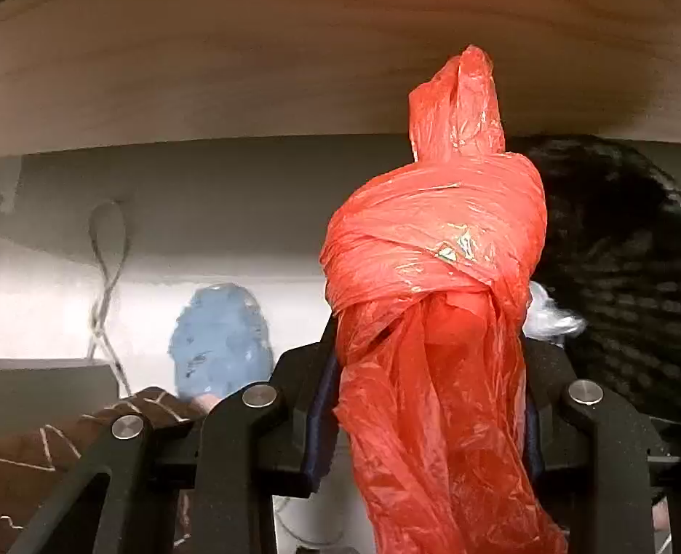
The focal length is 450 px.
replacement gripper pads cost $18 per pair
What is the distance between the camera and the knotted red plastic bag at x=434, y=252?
Roughly 0.087 m
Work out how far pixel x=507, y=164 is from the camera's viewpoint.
Roughly 0.108 m
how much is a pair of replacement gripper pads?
$18
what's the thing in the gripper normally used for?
carrying or holding items
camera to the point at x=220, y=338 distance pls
Roughly 0.475 m
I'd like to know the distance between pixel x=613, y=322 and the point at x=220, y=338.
Roughly 0.405 m
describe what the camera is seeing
A black two-jaw gripper holds a red plastic bag in front of a wooden panel, with a light blue object, a looped cord and dark fabric-like material behind it.
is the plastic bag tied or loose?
It's tied in a knot.
